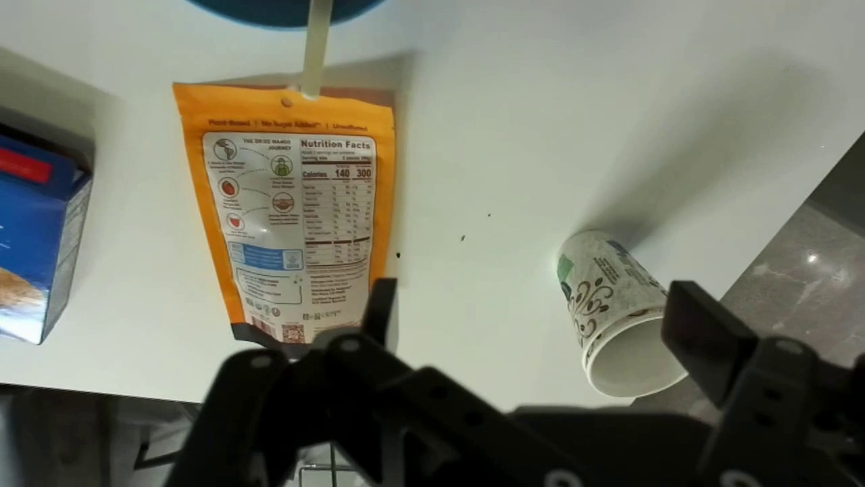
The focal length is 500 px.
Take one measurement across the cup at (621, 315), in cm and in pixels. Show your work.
True size ≈ 13.8 cm
Opposite edges: (597, 230), (644, 395)
Apparent size = sqrt((644 - 597)^2 + (395 - 230)^2) = 172 px
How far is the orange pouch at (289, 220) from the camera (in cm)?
36.3
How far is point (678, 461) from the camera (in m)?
0.08
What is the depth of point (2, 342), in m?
0.42
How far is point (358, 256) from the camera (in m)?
0.38
